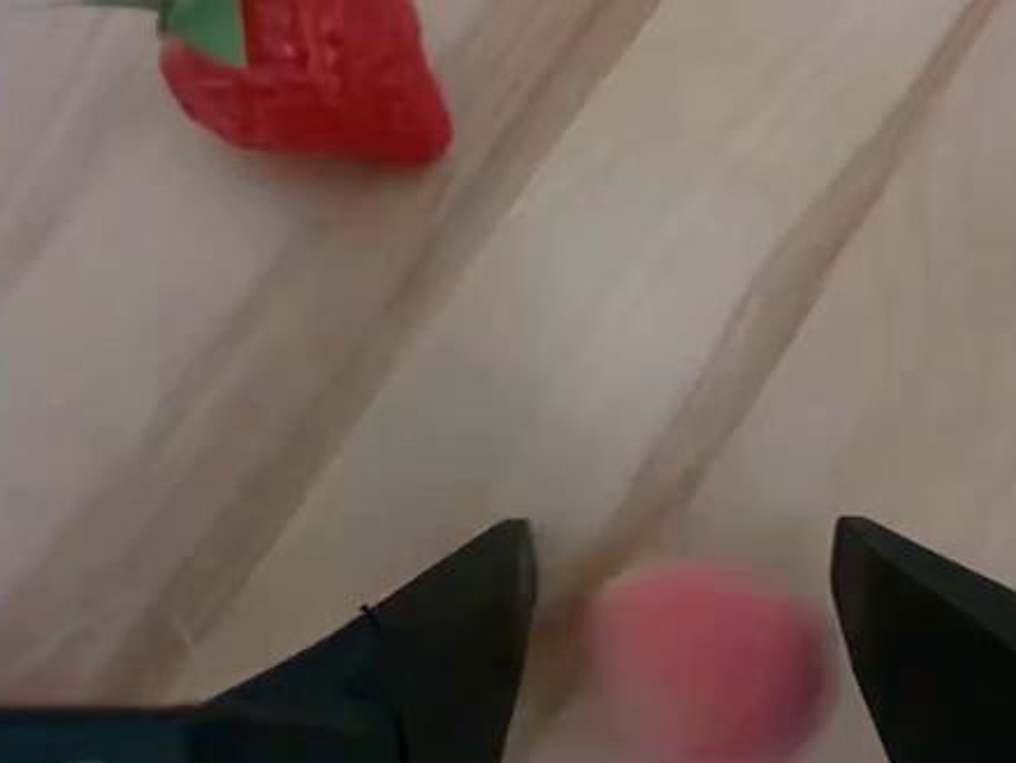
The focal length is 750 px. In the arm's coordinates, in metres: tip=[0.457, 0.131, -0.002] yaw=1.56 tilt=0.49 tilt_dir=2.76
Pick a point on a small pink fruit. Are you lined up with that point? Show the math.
Small pink fruit: at (708, 673)
Going straight down, the gripper lands at: (670, 546)
Gap right in the image ≈ 0.005 m
Gap up in the image ≈ -0.019 m
Image right, in the arm's axes = (cos(yaw), sin(yaw)) = (cos(1.56), sin(1.56)) = (0.011, 1.000)
Image up, in the arm's axes = (-sin(yaw), cos(yaw)) = (-1.000, 0.011)
Move = gap right × image right + gap up × image up = 0.005 × (0.011, 1.000) + (-0.019) × (-1.000, 0.011) = (0.019, 0.005) m
New position = tip + move = (0.457, 0.131) + (0.019, 0.005) = (0.476, 0.136) m
Distance to move = √(0.019² + 0.005²) = 0.01965 m
Lined up (within 0.02 m)? 0.01965 < 0.02, so yes
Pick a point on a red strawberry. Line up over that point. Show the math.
Red strawberry: at (302, 70)
Going straight down, the gripper lands at: (670, 546)
Gap right in the image ≈ -0.050 m
Gap up in the image ≈ 0.054 m
Image right, in the arm's axes = (cos(yaw), sin(yaw)) = (cos(1.56), sin(1.56)) = (0.011, 1.000)
Image up, in the arm's axes = (-sin(yaw), cos(yaw)) = (-1.000, 0.011)
Move = gap right × image right + gap up × image up = -0.050 × (0.011, 1.000) + 0.054 × (-1.000, 0.011) = (-0.055, -0.049) m
New position = tip + move = (0.457, 0.131) + (-0.055, -0.049) = (0.402, 0.082) m
Distance to move = √((-0.055)² + (-0.049)²) = 0.074 m
Already lined up (within 0.02 m)? 0.074 ≥ 0.02, so no
